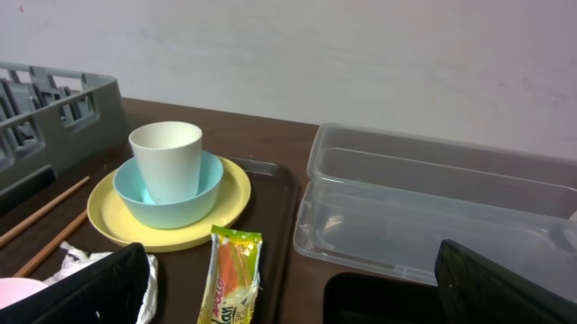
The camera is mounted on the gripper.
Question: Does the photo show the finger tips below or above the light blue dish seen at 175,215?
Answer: The finger tips appear below the light blue dish seen at 175,215 in the photo.

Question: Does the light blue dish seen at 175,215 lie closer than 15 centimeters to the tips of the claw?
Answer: No.

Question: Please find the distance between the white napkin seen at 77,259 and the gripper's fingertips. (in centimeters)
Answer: Close to 26.6 centimeters.

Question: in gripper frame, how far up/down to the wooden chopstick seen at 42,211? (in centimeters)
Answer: The gripper should go 11.7 centimeters down.

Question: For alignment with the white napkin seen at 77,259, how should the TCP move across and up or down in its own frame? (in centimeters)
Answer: Move 19.4 centimeters left and 12.4 centimeters down.

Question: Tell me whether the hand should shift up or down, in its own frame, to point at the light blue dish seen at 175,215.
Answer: Shift down.

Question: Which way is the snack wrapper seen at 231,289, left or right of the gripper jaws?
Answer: Left, no doubt.

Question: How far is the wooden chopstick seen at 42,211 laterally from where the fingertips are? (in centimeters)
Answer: It comes to 27.8 centimeters left.

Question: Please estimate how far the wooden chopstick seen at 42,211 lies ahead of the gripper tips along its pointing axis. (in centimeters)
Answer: 20.2 centimeters more.

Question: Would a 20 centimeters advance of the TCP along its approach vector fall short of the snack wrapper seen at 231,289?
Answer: No.

